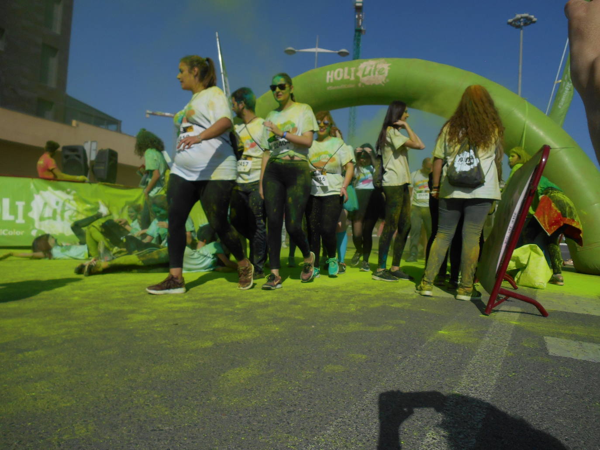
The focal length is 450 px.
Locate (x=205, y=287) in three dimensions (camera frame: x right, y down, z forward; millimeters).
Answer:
(-831, 555, 4004)

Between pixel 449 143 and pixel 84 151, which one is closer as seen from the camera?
pixel 449 143

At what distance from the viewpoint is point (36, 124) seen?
69.4 feet

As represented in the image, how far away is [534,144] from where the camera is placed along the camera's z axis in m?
7.40

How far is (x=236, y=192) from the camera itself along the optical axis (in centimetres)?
475

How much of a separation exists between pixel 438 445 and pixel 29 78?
90.3 ft

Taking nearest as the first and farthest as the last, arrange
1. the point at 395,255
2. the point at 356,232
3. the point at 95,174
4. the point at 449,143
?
1. the point at 449,143
2. the point at 395,255
3. the point at 356,232
4. the point at 95,174

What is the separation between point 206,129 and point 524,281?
3.64 metres

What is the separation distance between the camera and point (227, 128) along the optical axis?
143 inches

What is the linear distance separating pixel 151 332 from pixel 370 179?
4.01 metres

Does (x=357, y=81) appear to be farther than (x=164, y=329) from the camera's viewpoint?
Yes

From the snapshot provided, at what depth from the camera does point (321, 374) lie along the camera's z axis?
6.00ft

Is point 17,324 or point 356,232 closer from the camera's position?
point 17,324

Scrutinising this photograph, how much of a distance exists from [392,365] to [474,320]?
1247mm

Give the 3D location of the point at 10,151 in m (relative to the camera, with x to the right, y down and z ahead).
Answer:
(-13.05, -3.32, 20.42)

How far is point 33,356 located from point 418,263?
601 centimetres

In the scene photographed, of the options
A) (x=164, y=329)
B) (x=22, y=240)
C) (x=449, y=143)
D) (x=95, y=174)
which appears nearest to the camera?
(x=164, y=329)

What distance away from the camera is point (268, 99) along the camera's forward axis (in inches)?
343

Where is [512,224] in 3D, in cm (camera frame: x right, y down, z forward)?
(147, -1, 312)

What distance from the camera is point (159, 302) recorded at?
326cm

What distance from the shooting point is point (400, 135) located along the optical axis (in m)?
4.82

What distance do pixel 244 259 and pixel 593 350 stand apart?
255 cm

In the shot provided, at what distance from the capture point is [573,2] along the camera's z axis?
3.15 feet
